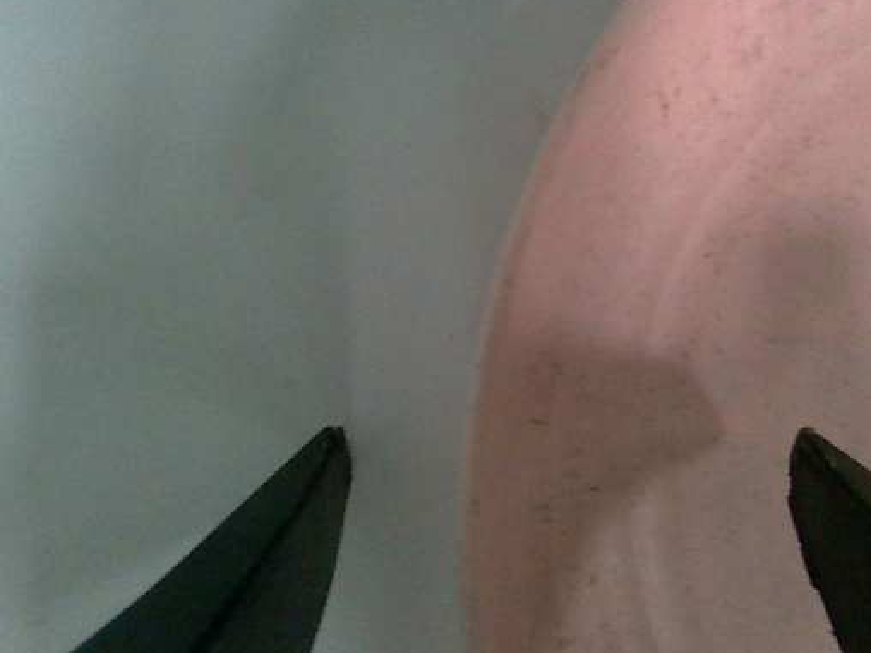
Compute the distance along the gripper's forward axis from the finger tips to the beige plate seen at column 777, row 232.
2.2 centimeters in the pointing direction.
Does the beige plate sit on the left-hand side of the gripper in this picture? (yes/no)
no
As seen by the hand camera, should the hand move up or down to line up on the beige plate?
It's up.
